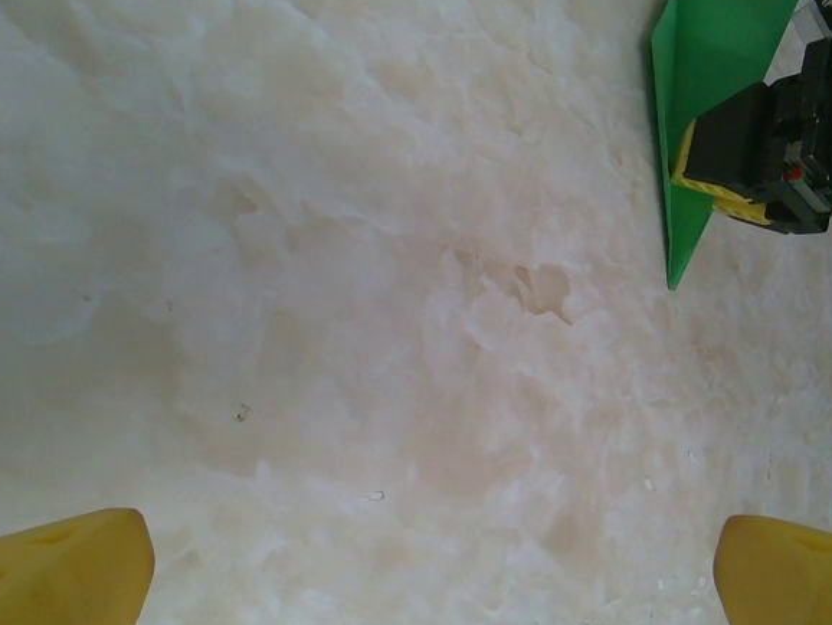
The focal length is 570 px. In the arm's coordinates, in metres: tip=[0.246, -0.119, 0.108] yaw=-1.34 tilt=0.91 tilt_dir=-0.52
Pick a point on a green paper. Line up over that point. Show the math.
Green paper: pixel (717, 38)
Spot straight below the gripper: (217, 490)
Offset right in the image ~ 0.273 m
Offset up in the image ~ 0.256 m
Image right, in the arm's axes = (cos(yaw), sin(yaw)) = (cos(-1.34), sin(-1.34)) = (0.229, -0.973)
Image up, in the arm's axes = (-sin(yaw), cos(yaw)) = (0.973, 0.229)
Move = offset right * image right + offset up * image up = 0.273 * (0.229, -0.973) + 0.256 * (0.973, 0.229) = (0.312, -0.207) m
Goal = tip + move = (0.246, -0.119) + (0.312, -0.207) = (0.558, -0.326) m
Distance to move = sqrt(0.312**2 + (-0.207)**2) = 0.374 m
Lined up before moving (within 0.02 m)? 0.374 >= 0.02, so no
